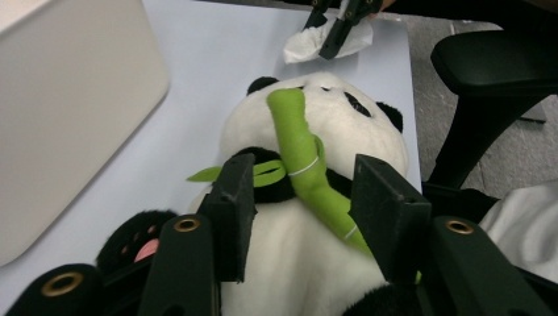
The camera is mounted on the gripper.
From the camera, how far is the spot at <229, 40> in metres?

About 0.377 meters.

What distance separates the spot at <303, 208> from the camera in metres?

About 0.145 meters.

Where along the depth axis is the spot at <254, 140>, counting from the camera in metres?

About 0.175 meters.

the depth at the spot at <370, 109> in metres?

About 0.201 meters.

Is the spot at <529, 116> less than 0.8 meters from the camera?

Nope.

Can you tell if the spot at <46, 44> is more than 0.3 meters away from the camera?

Nope.

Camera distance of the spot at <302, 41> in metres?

About 0.303 meters.

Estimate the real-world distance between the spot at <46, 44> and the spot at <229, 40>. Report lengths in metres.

About 0.228 meters.

